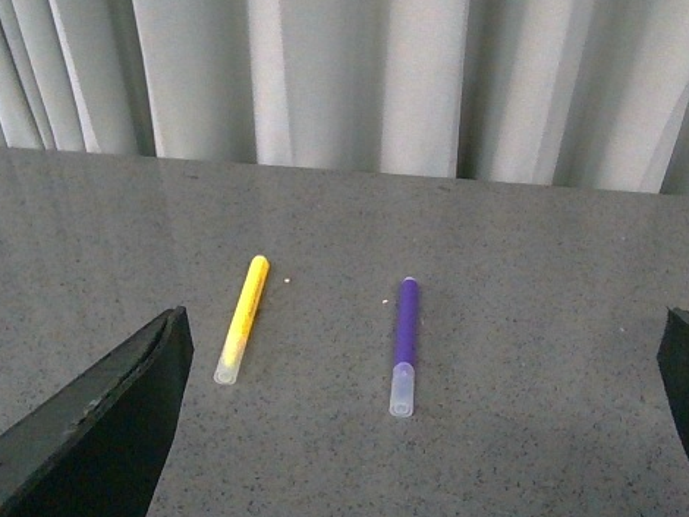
<question>Please report the distance between the lens and the purple pen @ 405,346.</question>
<answer>17.0 inches</answer>
